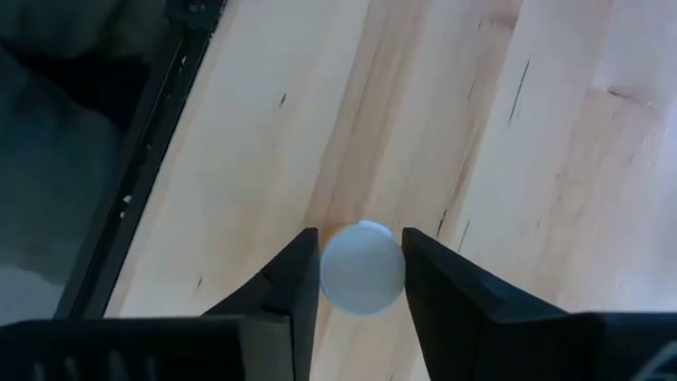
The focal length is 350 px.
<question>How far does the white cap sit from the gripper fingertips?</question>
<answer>1.0 cm</answer>
